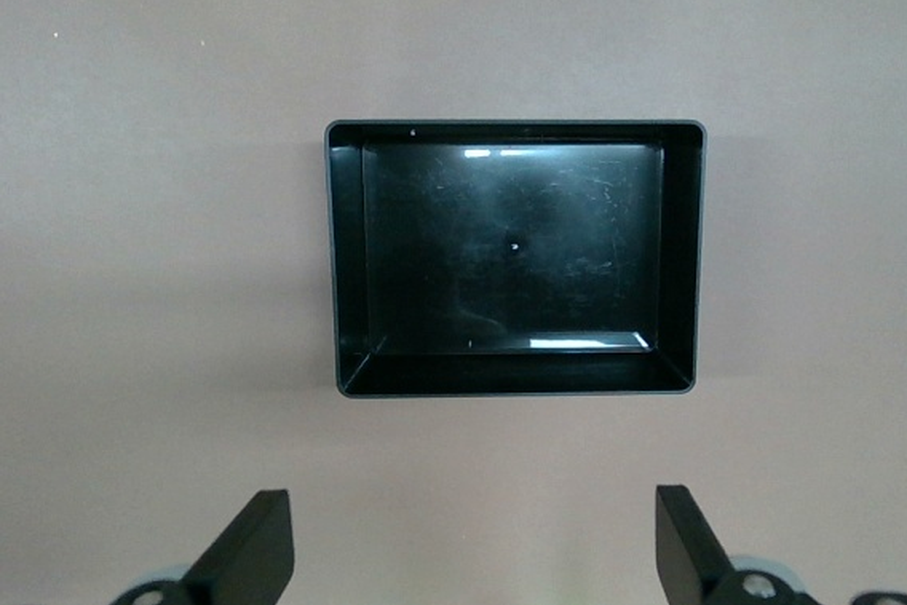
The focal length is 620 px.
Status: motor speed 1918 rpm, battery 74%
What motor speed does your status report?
1918 rpm
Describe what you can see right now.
I see an empty black rectangular tray with raised sides on a plain, pale surface. Light reflects off its shiny, scuffed base. The two dark fingers of my gripper show at the bottom of the view.
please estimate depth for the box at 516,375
23.4 in.
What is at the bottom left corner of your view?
It's one of the dark fingers of my gripper.
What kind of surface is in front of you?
A plain, light beige-grey surface
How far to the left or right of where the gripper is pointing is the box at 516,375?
0.6 in right.
